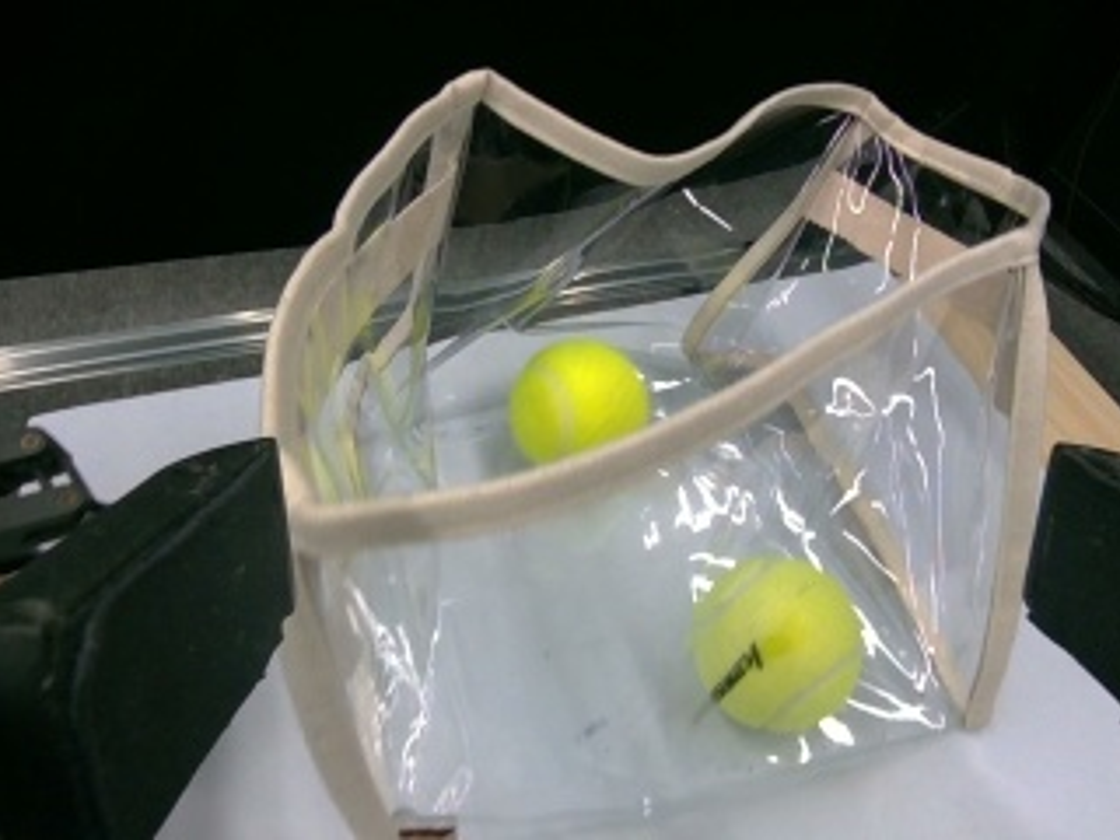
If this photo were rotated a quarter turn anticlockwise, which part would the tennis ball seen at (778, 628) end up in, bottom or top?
top
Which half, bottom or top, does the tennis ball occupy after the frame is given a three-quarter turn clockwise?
top
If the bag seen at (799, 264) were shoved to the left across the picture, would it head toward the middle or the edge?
the middle
